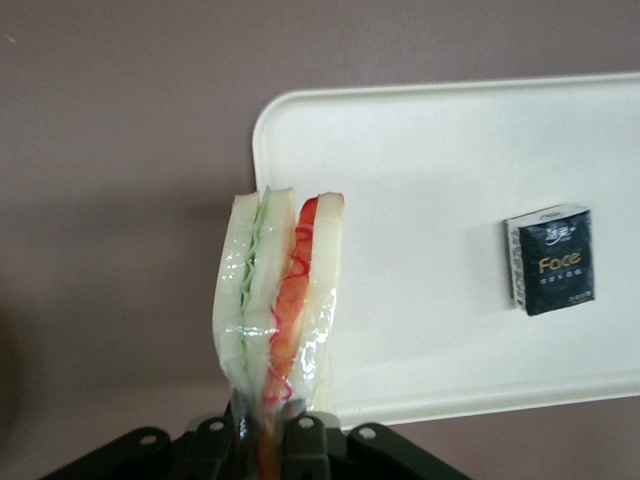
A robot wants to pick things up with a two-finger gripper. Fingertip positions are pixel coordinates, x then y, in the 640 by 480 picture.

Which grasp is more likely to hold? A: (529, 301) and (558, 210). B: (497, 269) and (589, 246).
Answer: B

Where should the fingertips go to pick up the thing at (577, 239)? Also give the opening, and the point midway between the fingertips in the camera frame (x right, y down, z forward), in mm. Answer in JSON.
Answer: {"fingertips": [[490, 231], [589, 203]], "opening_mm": 79, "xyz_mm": [165, -21, 293]}

